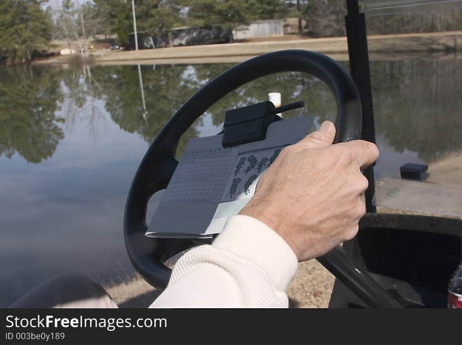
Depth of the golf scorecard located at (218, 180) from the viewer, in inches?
35in
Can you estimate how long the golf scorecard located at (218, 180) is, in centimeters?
23cm
